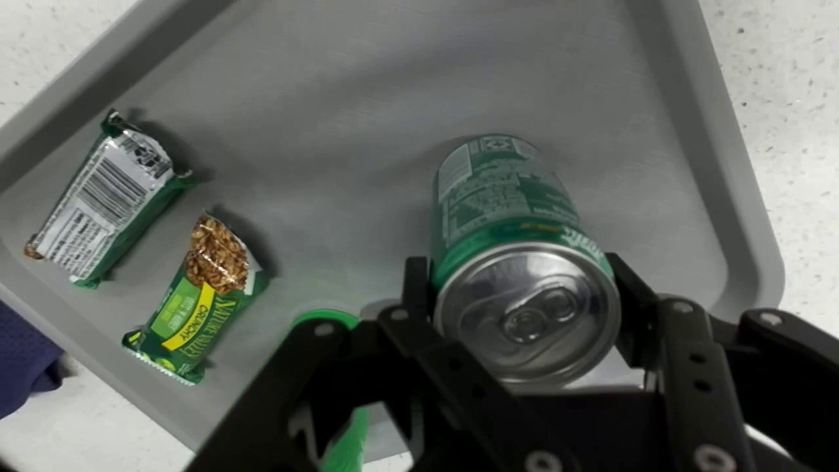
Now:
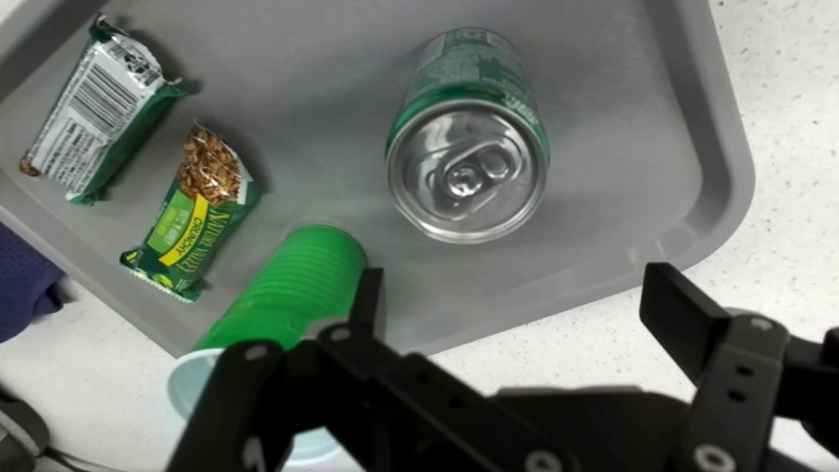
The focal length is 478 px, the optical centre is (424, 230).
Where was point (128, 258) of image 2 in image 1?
[131, 340]
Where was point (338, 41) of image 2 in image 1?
[352, 135]
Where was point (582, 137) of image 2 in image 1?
[602, 229]
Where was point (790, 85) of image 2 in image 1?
[820, 182]
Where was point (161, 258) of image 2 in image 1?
[164, 343]
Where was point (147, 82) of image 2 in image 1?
[156, 175]
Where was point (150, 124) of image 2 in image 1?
[158, 211]
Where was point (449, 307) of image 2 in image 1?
hidden
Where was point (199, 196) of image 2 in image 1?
[205, 285]
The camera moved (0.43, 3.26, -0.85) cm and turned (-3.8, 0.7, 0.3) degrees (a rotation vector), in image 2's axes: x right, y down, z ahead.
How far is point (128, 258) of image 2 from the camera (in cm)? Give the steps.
Same point in image 1: (131, 340)
Lens distortion: small
Without the rotation = (131, 340) rotated by (3.8, -0.7, -0.3) degrees = (127, 309)
Parallax in y = 309 - 258 = 51 px
Pixels from centre = 309 - 230 = 79 px
Depth = (focal length · move down - pixels from centre · move ahead) / parallax = (478 · 3.26 - 79 · (-0.85)) / 51 = (1558.28 - (-67.15)) / 51 = 1625.43 / 51 = 31.9 cm
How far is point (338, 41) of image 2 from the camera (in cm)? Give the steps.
Same point in image 1: (352, 135)
Lens distortion: small
Without the rotation = (352, 135) rotated by (3.8, -0.7, -0.3) degrees = (344, 102)
Parallax in y = 102 - 41 = 61 px
Pixels from centre = 102 - 230 = -128 px
Depth = (focal length · move down - pixels from centre · move ahead) / parallax = (478 · 3.26 - (-128) · (-0.85)) / 61 = (1558.28 - 108.8) / 61 = 1449.48 / 61 = 23.8 cm
